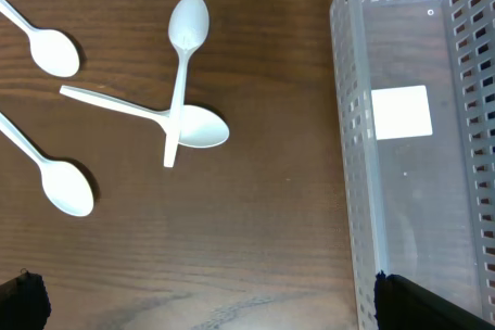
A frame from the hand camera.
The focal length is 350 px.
Measured only along the gripper's pointing direction, how far away from the fingertips is the white label? Report lengths in centimetres. Just the number.
23.6
Is the TCP nearer the handle at <0, 121> or the white utensil at <65, 183>?
white utensil
hmm, the white label... left of my hand or right?
right
